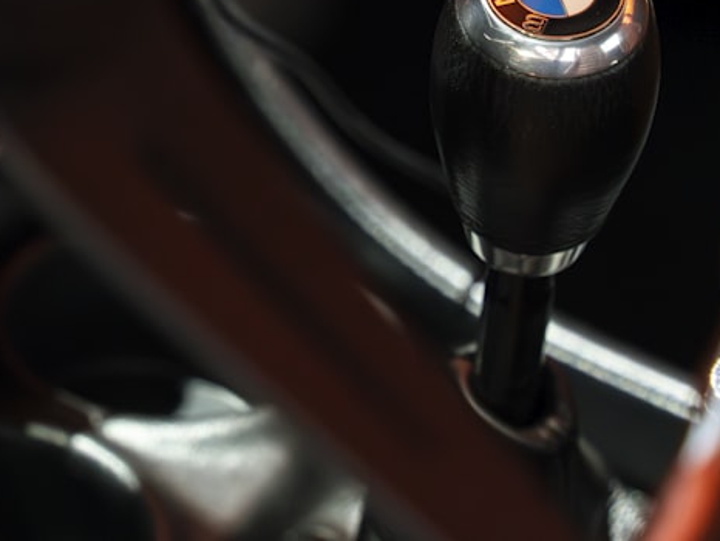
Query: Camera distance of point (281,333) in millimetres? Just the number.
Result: 478
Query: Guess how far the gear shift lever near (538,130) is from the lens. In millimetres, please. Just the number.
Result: 542
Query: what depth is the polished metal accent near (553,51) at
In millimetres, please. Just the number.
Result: 539
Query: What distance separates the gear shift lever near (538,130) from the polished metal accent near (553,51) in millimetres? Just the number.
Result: 18
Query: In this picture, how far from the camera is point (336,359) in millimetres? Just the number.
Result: 488
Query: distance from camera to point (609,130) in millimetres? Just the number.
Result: 545
